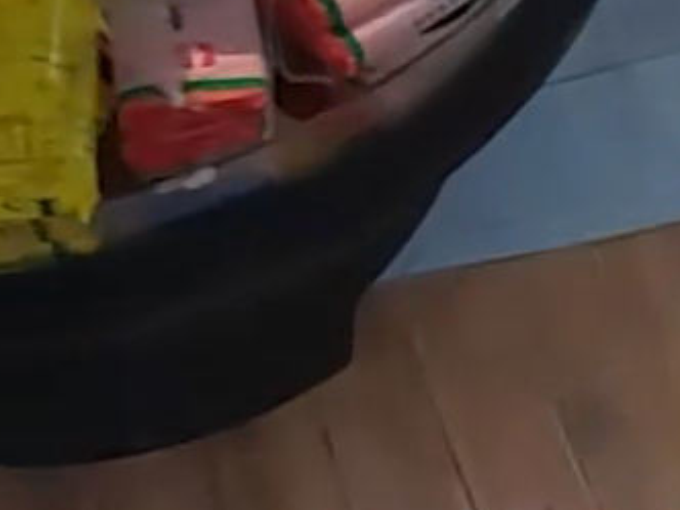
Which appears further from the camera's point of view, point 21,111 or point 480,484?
point 480,484

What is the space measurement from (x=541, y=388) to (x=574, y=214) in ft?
1.212

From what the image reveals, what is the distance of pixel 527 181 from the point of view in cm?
196.9

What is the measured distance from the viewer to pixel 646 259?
1829 mm

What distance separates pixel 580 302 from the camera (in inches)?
70.15

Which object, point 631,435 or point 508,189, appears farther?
point 508,189

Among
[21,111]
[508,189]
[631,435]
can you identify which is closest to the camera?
[21,111]

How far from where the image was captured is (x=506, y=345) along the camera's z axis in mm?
1769

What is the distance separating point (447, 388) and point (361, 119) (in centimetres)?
73.1

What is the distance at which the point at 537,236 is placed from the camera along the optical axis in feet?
6.382

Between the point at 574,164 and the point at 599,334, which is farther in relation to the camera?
the point at 574,164

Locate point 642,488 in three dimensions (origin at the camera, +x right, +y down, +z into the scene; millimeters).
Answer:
(382, 294, 1635)

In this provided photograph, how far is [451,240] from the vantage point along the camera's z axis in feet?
6.262

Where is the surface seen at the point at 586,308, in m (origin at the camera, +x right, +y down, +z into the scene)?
(0.344, 0.073, 1.775)

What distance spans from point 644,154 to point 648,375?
1.608 feet

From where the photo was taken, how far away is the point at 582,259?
1.842 meters

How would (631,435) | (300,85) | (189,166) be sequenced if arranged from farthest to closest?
(631,435)
(300,85)
(189,166)

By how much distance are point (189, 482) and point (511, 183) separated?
66.7 centimetres

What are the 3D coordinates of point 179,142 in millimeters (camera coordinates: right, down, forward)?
(-126, -89, 976)

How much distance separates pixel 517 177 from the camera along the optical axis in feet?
6.424

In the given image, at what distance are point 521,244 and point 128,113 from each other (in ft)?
3.542

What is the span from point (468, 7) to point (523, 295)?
0.777 m

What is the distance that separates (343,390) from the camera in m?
1.779
